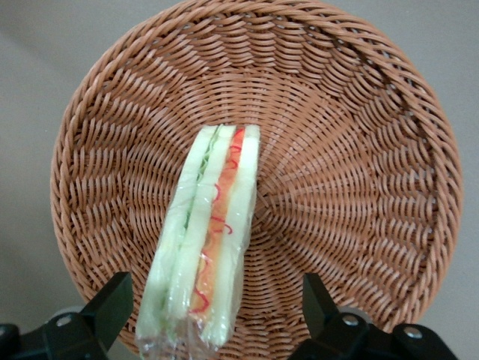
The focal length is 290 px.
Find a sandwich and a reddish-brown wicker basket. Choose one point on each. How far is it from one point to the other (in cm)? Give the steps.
Sandwich: at (213, 240), depth ~ 16.6 cm
Reddish-brown wicker basket: at (351, 135), depth ~ 23.2 cm
Difference across the image ~ 12.6 cm
Depth difference = 23.2 - 16.6 = 6.6 cm
Straight-line distance = sqrt(difference across the image**2 + depth difference**2) = sqrt(12.6**2 + 6.6**2) = 14.2 cm
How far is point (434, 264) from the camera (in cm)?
19.8
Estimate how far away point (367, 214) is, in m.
0.241
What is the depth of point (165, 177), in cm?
25.0
